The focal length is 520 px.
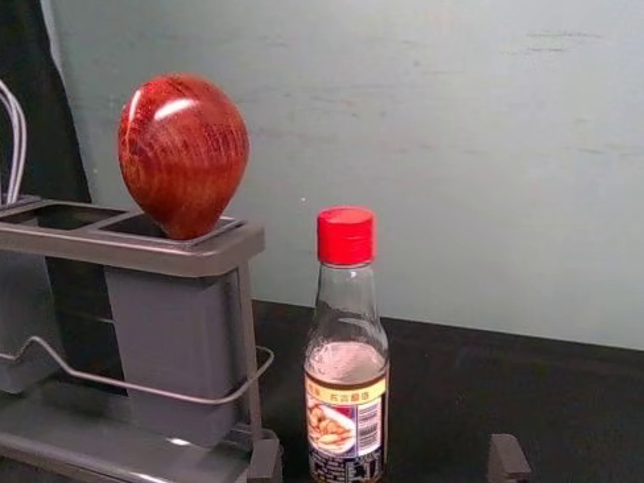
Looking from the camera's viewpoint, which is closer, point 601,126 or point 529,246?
point 601,126

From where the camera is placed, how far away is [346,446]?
28.3 cm

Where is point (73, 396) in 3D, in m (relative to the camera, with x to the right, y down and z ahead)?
(-0.181, 0.113, 0.382)

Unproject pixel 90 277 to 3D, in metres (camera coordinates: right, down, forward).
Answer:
(-0.285, 0.045, 0.653)

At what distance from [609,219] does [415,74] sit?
0.345m

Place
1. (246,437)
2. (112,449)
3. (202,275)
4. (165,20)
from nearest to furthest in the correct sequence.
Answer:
(202,275)
(246,437)
(112,449)
(165,20)

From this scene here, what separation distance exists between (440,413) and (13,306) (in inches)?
11.82

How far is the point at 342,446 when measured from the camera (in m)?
0.284

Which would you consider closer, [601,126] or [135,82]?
[601,126]

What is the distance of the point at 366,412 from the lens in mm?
278

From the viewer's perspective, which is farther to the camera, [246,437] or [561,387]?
[561,387]

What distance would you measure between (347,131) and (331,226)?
58.5 cm

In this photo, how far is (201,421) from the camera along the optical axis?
11.15 inches

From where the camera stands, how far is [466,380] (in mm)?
420

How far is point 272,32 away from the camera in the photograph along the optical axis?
0.801m

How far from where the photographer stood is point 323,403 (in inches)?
10.94

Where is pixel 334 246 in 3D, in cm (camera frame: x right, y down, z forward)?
(0.6, 0.2, 25.3)

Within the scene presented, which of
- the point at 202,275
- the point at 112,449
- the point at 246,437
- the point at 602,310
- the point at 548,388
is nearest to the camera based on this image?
the point at 202,275

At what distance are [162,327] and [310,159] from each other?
1.978 ft

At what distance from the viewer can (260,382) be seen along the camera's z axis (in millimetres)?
430

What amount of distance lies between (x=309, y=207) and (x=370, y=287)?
1.997 ft

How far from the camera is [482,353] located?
0.460 metres

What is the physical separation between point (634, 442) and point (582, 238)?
44.8cm
